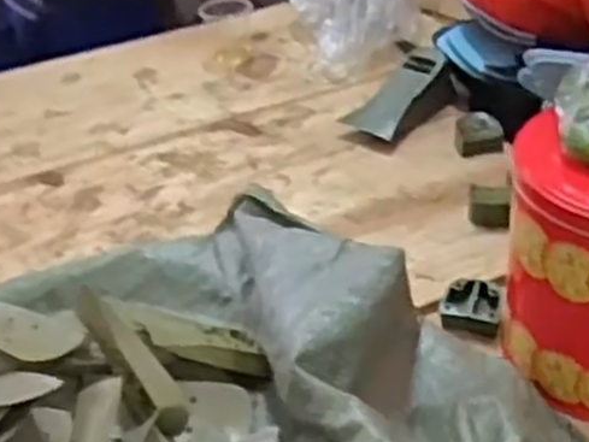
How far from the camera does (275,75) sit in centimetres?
106.2

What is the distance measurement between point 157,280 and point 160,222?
0.383 feet

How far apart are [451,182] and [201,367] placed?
0.323 m

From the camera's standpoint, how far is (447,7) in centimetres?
111.3

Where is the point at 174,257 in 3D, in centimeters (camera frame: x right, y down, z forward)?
(-9.5, 2.9, 74.3)

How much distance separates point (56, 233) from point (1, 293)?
0.134 metres

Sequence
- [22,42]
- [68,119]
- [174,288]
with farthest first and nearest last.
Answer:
[22,42]
[68,119]
[174,288]

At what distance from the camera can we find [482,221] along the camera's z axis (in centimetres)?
79.3

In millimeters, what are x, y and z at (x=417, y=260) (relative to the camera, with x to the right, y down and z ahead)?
(102, 33, 765)

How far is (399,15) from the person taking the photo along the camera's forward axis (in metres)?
1.078

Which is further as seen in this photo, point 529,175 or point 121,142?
point 121,142

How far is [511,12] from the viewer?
912 mm

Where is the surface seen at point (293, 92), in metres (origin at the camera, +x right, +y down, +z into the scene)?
(-0.001, -0.143, 1.030)

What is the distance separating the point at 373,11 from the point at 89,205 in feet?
1.293

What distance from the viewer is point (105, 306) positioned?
58.9 cm

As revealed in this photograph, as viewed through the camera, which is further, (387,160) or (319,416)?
(387,160)

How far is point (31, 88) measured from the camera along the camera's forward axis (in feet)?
3.635

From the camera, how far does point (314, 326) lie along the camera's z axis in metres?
0.541

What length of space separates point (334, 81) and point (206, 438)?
0.563 meters

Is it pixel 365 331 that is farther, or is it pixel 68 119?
pixel 68 119

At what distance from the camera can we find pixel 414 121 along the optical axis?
0.932m

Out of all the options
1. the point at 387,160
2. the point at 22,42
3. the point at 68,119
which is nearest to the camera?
the point at 387,160

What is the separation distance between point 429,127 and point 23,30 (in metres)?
1.397
